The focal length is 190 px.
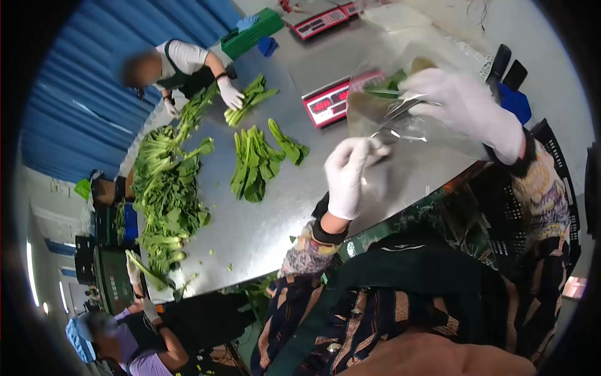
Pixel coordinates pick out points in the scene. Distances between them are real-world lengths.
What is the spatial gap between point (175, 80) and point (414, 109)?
133.1 centimetres

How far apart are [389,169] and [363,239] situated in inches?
33.25

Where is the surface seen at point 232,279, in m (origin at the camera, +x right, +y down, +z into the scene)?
(-0.289, 0.344, 0.651)

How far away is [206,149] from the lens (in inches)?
34.02

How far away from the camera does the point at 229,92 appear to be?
766 mm

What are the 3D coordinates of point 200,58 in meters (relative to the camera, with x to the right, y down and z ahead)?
(-0.557, -0.695, 0.717)

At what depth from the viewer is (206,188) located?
805 mm

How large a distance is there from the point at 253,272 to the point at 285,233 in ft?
0.62

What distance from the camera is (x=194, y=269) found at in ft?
2.43

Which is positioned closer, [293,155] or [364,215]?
[364,215]

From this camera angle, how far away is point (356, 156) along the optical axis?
0.22 meters

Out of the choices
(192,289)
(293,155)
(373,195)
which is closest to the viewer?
(373,195)

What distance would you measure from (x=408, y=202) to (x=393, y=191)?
5.3 cm

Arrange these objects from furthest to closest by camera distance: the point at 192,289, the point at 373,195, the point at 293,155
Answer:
the point at 192,289
the point at 293,155
the point at 373,195

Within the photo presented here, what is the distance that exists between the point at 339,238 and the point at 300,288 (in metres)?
0.11

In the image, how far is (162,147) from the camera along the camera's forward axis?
1028 millimetres

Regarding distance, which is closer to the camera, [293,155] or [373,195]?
[373,195]

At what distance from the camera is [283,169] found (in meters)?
0.66

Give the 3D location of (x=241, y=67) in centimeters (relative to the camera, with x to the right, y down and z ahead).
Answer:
(-51.4, -97.1, 122.8)

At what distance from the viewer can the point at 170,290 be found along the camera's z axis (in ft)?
2.58

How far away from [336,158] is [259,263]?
50.6 cm

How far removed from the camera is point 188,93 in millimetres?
1005

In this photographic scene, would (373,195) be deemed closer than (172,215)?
Yes
